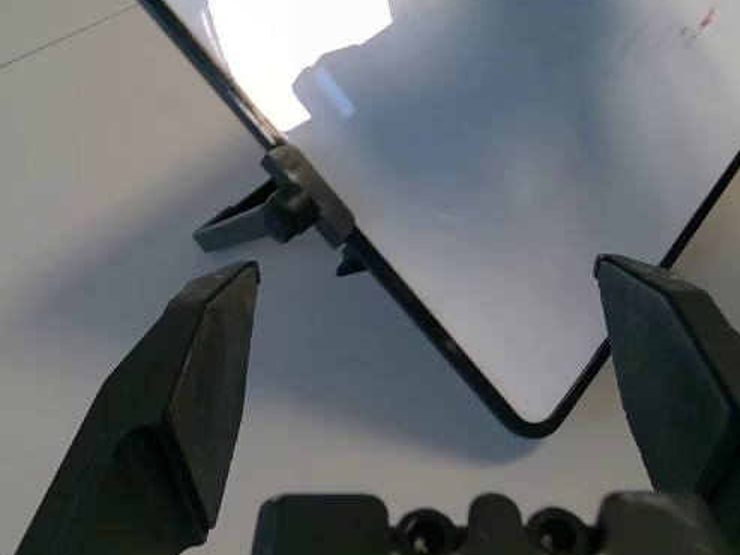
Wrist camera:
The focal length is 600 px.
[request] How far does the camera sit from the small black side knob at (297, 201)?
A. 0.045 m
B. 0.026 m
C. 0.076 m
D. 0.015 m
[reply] C
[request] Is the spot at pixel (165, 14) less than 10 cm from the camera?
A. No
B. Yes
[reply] B
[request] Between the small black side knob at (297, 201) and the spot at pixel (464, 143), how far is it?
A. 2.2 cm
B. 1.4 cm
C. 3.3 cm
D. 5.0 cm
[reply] C
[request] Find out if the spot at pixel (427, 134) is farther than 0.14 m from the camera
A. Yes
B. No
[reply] B
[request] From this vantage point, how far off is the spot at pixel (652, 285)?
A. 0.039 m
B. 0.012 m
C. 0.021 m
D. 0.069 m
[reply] D
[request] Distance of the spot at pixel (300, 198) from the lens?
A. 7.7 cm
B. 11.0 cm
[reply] A
